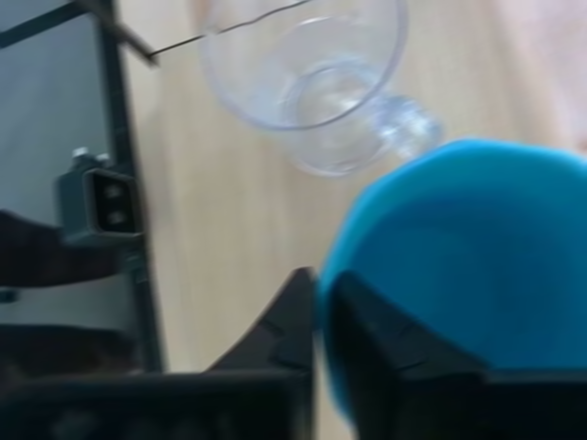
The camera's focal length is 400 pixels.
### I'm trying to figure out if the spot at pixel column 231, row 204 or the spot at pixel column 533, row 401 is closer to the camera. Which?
spot at pixel column 533, row 401

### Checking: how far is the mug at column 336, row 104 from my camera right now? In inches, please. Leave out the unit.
8.5

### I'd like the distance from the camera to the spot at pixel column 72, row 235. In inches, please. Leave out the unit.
9.3

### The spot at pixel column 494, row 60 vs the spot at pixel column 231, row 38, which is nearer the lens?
spot at pixel column 494, row 60

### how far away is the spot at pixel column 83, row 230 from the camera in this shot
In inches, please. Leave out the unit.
9.3

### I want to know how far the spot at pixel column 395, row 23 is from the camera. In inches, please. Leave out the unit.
8.4

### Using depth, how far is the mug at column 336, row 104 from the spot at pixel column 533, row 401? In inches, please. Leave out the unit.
7.7

